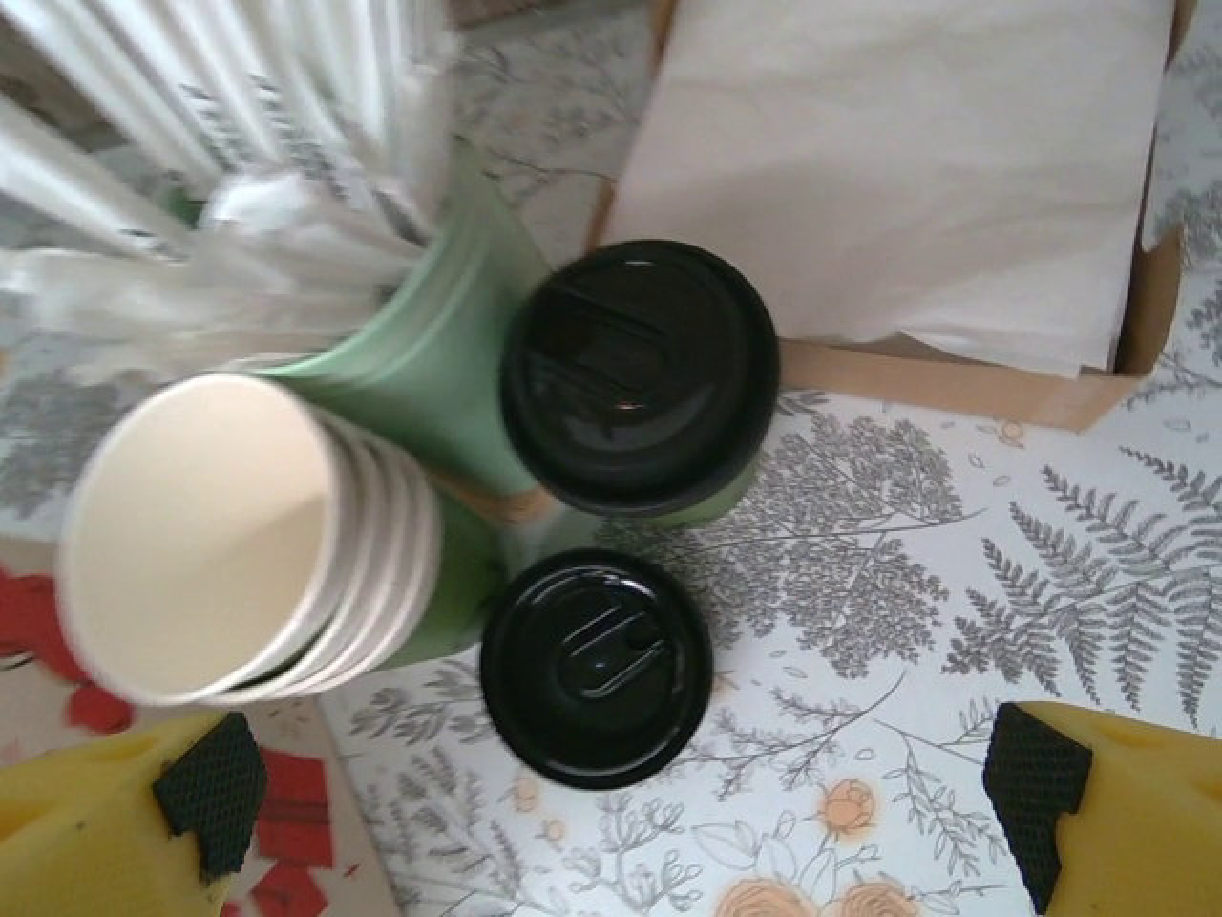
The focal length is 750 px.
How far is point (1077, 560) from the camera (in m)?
0.284
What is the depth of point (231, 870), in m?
0.088
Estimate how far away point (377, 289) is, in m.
0.195
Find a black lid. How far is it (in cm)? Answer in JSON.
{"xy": [596, 658], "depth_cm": 29.9}
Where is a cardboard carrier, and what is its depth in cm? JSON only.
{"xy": [902, 371], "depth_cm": 27.9}
